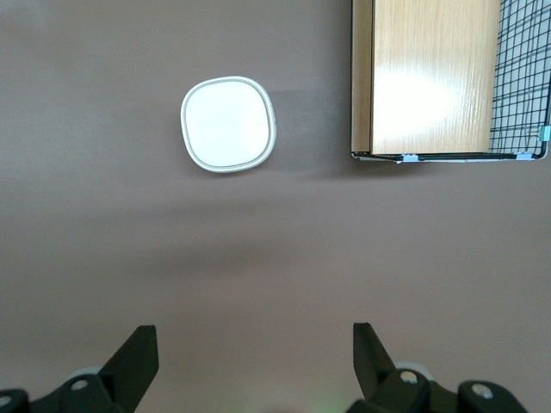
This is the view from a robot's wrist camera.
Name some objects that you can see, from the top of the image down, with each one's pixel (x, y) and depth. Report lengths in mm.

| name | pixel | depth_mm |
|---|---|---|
| wooden box | [423, 70] | 424 |
| white plastic lid | [228, 124] | 466 |
| black wire basket | [520, 129] | 382 |

